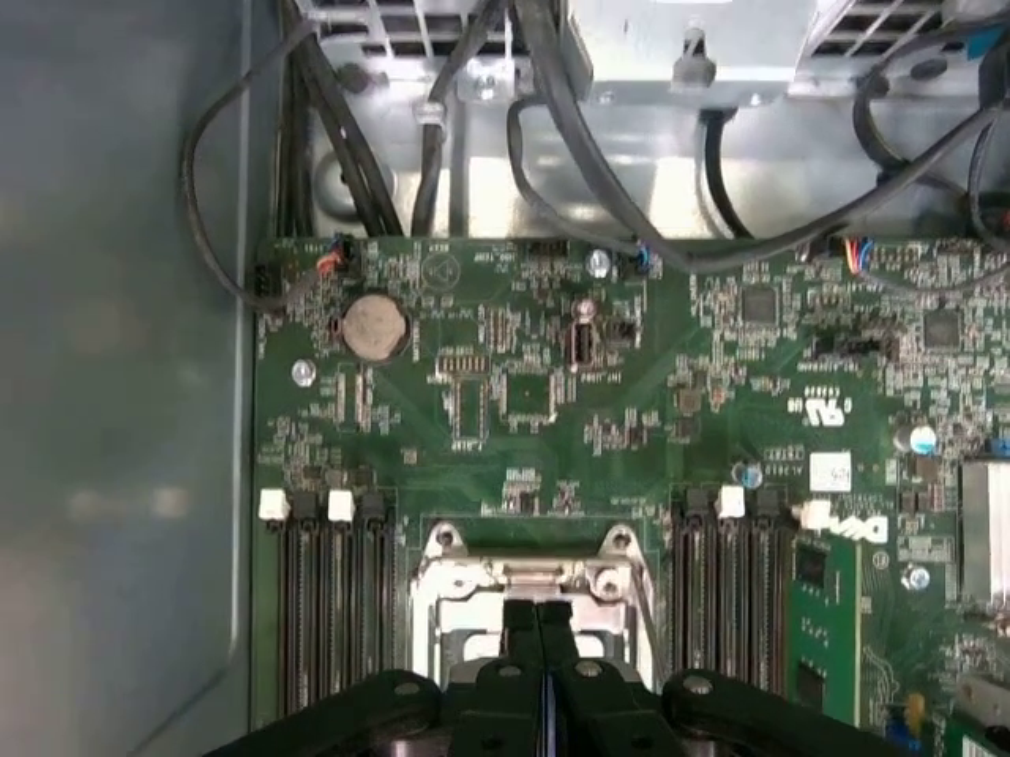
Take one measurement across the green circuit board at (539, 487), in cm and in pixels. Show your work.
Actual size ≈ 22.5 cm
Edge pixels: (254, 475), (959, 506)
Size in the image = √((959 - 254)² + (506 - 475)²) = 706 px
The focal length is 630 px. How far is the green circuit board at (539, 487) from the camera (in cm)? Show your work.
Depth = focal length × actual size / size in the image = 630 × 22.5 / 706 = 20.1 cm
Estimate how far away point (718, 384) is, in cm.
19.9
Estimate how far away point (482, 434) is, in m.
0.200
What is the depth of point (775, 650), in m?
0.192
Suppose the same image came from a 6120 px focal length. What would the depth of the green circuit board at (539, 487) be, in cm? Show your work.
Depth = focal length × actual size / size in the image = 6120 × 22.5 / 706 = 195.0 cm
